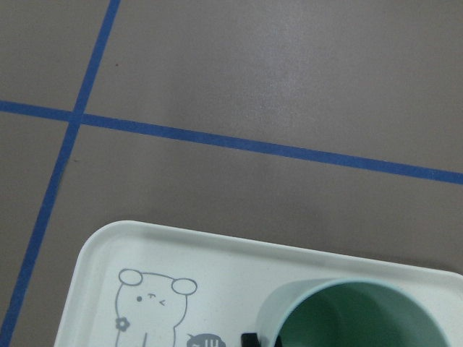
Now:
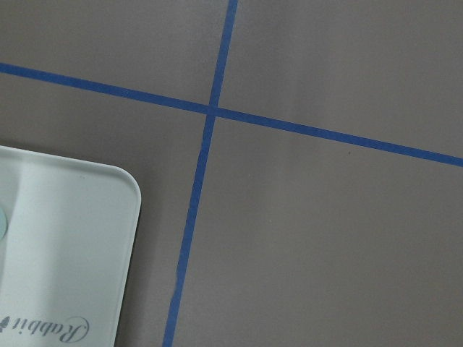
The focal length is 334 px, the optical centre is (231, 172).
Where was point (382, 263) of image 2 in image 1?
out of view
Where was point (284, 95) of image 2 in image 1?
out of view
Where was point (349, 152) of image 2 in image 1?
out of view
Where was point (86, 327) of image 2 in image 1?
out of view
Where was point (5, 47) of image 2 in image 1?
[282, 125]
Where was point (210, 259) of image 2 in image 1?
out of view
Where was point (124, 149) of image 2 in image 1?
[443, 247]
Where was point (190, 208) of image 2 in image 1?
out of view
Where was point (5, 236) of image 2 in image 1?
out of view
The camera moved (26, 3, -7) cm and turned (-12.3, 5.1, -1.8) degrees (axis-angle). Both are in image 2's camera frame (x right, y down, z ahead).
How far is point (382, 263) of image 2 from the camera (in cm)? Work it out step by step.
Match in image 1: out of view, so can't triangulate
Depth ≈ 38.5 cm
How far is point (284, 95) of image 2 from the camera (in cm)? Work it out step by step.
Match in image 1: out of view, so can't triangulate
Depth ≈ 38.0 cm
